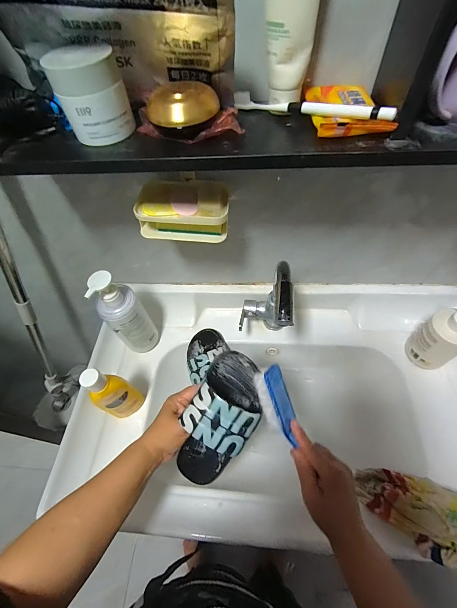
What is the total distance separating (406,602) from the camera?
0.923ft

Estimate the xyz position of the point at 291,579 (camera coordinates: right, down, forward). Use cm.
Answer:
(20.8, 90.9, 94.1)

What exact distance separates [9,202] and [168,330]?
1.309 ft

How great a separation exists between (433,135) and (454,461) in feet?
1.89

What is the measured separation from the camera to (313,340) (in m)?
0.68

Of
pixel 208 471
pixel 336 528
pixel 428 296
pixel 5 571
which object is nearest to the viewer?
pixel 5 571

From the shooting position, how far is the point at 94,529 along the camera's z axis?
33.4cm

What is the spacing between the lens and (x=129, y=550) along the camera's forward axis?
1110mm

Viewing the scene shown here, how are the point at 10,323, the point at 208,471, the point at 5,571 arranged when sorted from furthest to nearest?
the point at 10,323 → the point at 208,471 → the point at 5,571

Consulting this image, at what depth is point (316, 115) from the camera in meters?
0.31

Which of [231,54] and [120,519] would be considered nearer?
[231,54]

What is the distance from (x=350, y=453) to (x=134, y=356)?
528 mm

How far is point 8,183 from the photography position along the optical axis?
47.3 centimetres

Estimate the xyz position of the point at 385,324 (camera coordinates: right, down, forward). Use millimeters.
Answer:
(361, 48, 656)

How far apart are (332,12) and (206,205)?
0.785ft

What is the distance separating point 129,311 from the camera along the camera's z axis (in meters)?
0.54

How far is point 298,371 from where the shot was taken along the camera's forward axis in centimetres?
71.8

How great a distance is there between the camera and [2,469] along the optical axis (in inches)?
48.98

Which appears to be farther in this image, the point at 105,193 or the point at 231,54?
the point at 105,193

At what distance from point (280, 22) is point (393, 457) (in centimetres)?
69.5

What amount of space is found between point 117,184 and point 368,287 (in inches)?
22.29

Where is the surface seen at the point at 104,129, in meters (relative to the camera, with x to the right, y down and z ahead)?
(-0.137, -0.192, 0.314)

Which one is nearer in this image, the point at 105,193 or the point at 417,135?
the point at 417,135
